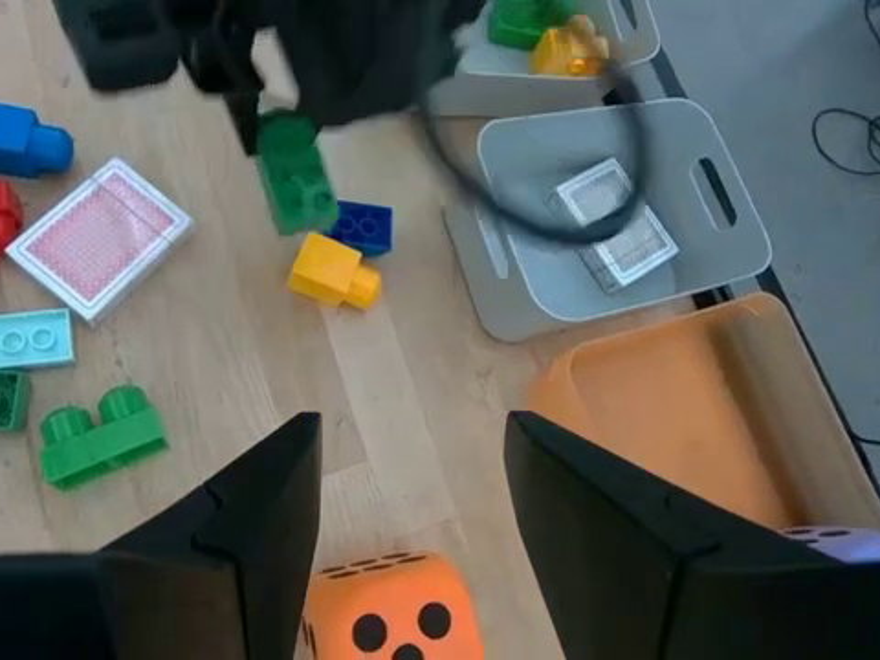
the yellow block at (330,274) left-right relation to gripper: left
end effector approach offset of the yellow block at (330,274): 10.6 inches
gap fingertips the rounded orange die at (384,615): 8.0 inches
